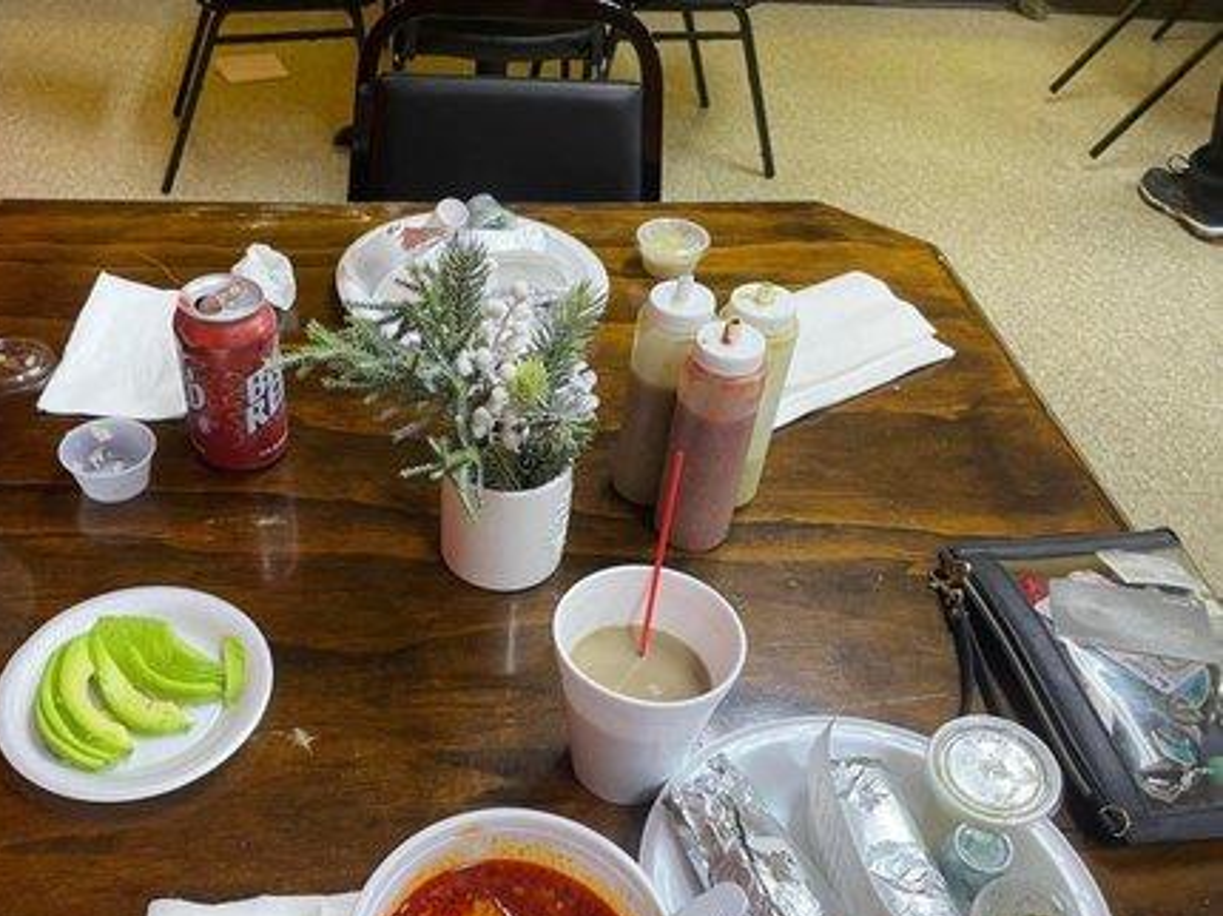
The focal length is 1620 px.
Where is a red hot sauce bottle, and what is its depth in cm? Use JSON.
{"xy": [715, 430], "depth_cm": 93.5}
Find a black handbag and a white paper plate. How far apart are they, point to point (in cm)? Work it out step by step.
Black handbag: pixel (1067, 695), depth ≈ 90.2 cm
White paper plate: pixel (149, 752), depth ≈ 88.4 cm
Gap in the image plane ≈ 51.0 cm
Depth gap = 90.2 - 88.4 = 1.8 cm
Straight-line distance = √(gap in the image plane² + depth gap²) = √(51.0² + 1.8²) = 51.0 cm
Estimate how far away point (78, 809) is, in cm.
85.9
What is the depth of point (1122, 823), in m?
0.85
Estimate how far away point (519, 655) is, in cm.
94.0
